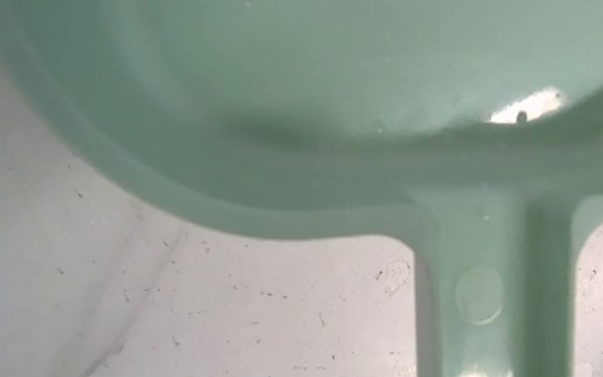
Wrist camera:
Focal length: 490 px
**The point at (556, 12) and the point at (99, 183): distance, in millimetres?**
240 millimetres

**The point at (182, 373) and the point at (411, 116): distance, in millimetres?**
230 millimetres

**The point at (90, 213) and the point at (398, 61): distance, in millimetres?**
221 millimetres

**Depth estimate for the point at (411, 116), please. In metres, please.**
0.104 metres

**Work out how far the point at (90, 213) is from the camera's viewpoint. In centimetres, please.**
28.5 centimetres

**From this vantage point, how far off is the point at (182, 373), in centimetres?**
28.8 centimetres

